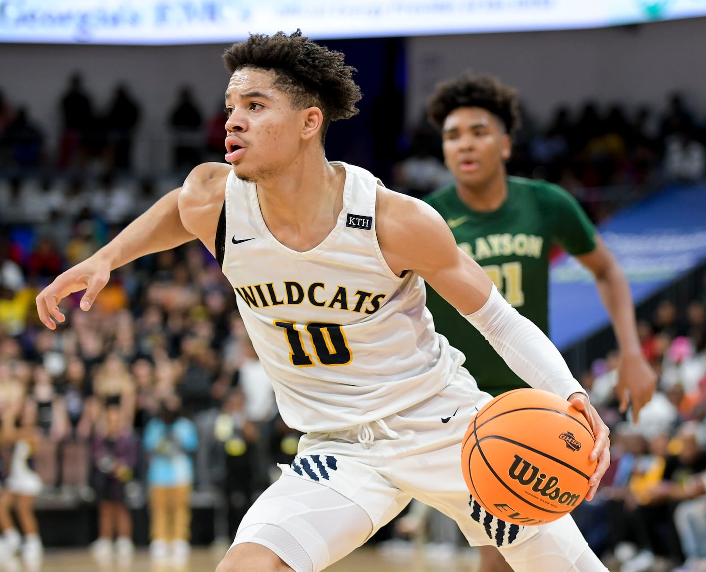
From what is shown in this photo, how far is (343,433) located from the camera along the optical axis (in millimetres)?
3841

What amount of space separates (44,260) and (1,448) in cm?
535

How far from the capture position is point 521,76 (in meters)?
22.2

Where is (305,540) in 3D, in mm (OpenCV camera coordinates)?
(-159, 858, 3498)

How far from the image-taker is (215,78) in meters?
22.2

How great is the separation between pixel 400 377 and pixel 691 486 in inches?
282

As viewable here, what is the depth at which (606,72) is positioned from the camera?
72.1ft

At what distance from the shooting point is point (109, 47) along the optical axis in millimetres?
22100

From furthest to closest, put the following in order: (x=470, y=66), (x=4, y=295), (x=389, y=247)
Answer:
(x=470, y=66), (x=4, y=295), (x=389, y=247)

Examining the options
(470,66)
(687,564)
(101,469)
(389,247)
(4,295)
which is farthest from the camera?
(470,66)

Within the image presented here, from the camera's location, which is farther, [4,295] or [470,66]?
[470,66]

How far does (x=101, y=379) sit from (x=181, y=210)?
10133 mm

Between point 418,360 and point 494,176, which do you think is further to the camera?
point 494,176

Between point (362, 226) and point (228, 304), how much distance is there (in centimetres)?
1262

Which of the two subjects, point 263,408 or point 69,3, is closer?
point 263,408

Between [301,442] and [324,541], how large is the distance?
1.60 ft

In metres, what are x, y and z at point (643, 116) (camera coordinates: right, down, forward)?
(5.65, -3.30, 20.23)

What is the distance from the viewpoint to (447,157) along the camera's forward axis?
524cm

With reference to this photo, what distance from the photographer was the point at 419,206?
3654 millimetres

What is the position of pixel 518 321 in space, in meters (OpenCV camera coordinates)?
(0.60, 0.13, 3.75)

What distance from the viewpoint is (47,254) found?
56.9 ft

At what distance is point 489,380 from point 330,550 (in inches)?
58.7

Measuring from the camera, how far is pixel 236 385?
1384 centimetres
